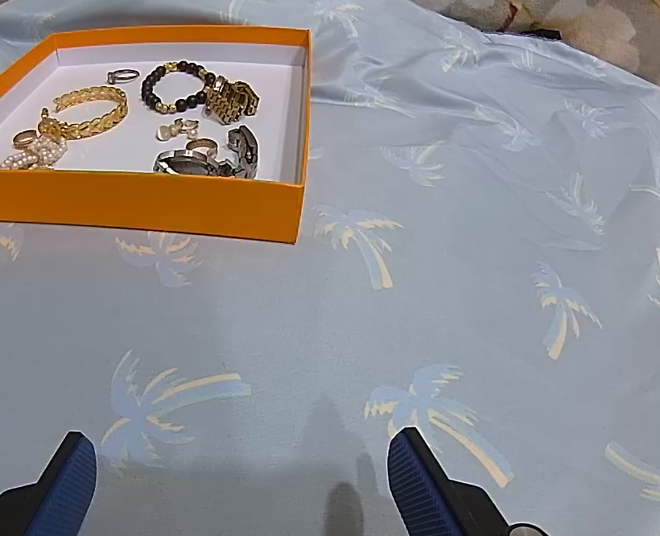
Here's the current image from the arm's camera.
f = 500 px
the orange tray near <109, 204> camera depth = 20.0 cm
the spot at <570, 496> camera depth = 14.2 cm
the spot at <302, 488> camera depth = 13.4 cm
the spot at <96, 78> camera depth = 32.5 cm
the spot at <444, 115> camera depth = 33.3 cm
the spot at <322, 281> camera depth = 20.2 cm
